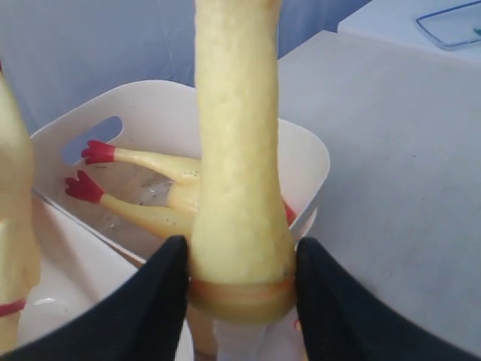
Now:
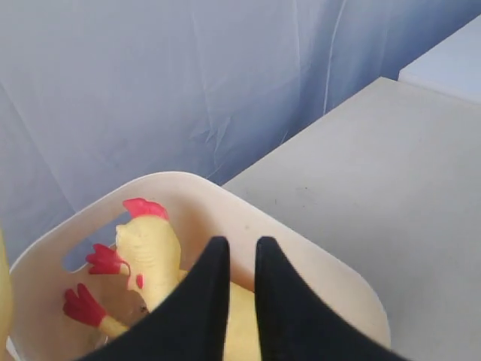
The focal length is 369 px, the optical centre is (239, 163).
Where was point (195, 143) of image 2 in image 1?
hidden
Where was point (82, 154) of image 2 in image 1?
[58, 90]
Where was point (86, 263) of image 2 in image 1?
[82, 158]
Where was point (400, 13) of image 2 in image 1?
out of view
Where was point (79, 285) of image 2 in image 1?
[78, 171]
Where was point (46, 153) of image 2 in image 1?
[26, 86]
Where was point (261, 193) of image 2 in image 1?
hidden
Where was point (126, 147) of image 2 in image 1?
[98, 85]
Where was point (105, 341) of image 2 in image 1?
[105, 217]
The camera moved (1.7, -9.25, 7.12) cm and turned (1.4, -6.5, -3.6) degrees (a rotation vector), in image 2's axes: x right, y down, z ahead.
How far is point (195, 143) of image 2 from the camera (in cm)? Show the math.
In image 1: hidden, so can't triangulate
Depth by eye ≈ 60.6 cm
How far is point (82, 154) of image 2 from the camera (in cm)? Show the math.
In image 1: (58, 90)
Lens distortion: small
Without the rotation = (58, 90) rotated by (-1.4, 6.5, 3.6) degrees = (112, 93)
Parallax in y = 93 - 154 = -61 px
Pixels from centre = 93 - 163 = -70 px
Depth = (focal length · move down - pixels from centre · move ahead) / parallax = (369 · (-9.25) - (-70) · 7.12) / (-61) = (-3413.25 - (-498.4)) / (-61) = -2914.85 / (-61) = 47.8 cm
